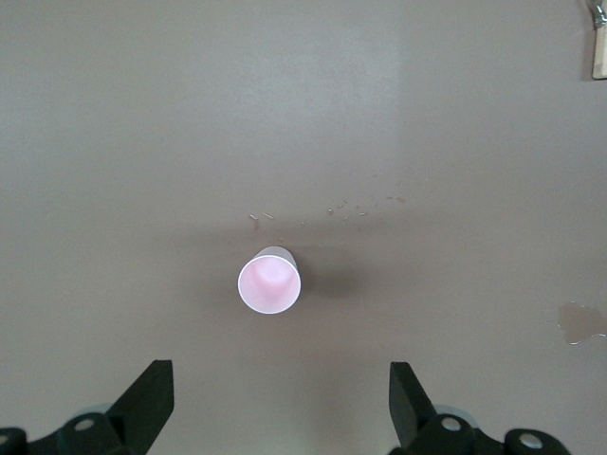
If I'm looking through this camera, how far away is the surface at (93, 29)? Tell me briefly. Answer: From the lens, the surface at (93, 29) is about 45.8 cm away.
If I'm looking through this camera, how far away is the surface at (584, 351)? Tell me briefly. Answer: From the lens, the surface at (584, 351) is about 56.8 cm away.
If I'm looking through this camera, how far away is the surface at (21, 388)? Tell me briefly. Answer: From the lens, the surface at (21, 388) is about 57.1 cm away.
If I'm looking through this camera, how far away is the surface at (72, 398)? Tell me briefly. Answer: From the lens, the surface at (72, 398) is about 57.6 cm away.
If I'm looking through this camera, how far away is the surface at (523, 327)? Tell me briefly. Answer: From the lens, the surface at (523, 327) is about 55.8 cm away.
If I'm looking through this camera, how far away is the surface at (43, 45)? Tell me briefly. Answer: From the lens, the surface at (43, 45) is about 46.1 cm away.
